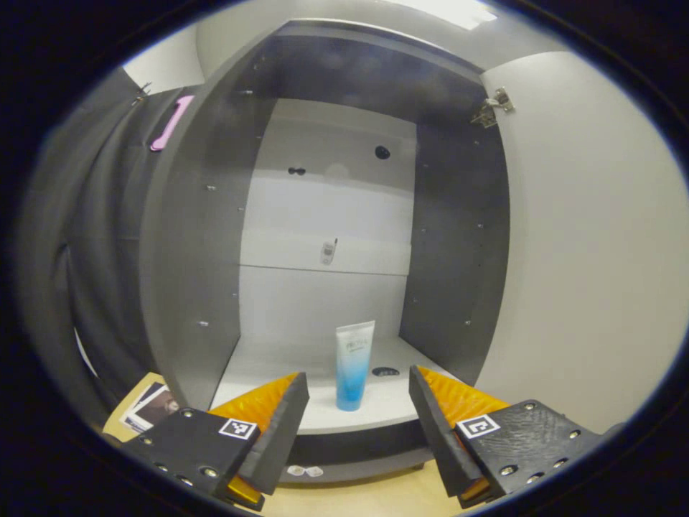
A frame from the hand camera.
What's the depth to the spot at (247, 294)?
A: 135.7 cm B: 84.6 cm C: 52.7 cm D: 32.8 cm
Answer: D: 32.8 cm
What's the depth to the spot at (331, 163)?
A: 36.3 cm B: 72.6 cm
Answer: A: 36.3 cm
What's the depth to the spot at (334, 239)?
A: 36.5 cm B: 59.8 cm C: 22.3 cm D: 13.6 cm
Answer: A: 36.5 cm
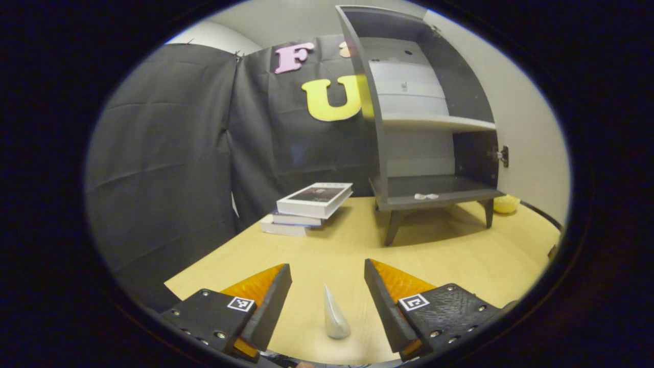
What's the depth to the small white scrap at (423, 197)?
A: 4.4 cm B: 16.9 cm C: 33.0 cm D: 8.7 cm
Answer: C: 33.0 cm
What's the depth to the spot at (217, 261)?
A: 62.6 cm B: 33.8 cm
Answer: B: 33.8 cm
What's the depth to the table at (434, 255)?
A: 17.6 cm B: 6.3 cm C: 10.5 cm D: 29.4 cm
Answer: D: 29.4 cm
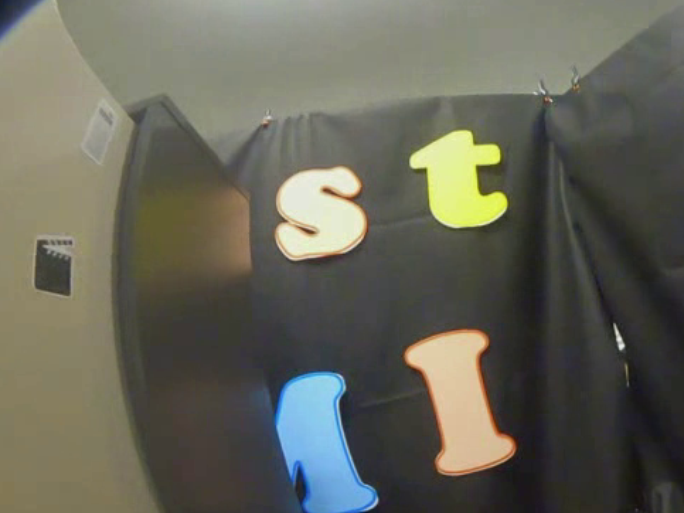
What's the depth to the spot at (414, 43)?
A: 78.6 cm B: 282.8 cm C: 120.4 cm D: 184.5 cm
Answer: C: 120.4 cm
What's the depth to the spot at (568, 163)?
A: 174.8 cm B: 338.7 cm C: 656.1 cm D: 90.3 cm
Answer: D: 90.3 cm
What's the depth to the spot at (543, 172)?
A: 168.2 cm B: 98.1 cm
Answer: B: 98.1 cm
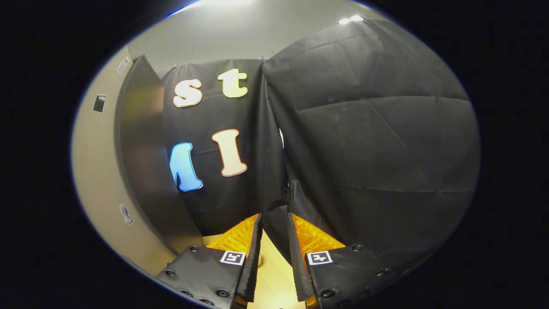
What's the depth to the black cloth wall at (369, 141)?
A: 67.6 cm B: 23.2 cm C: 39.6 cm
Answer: C: 39.6 cm
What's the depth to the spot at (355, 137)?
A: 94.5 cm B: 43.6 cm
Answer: B: 43.6 cm
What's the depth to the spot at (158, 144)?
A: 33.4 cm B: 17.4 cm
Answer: A: 33.4 cm
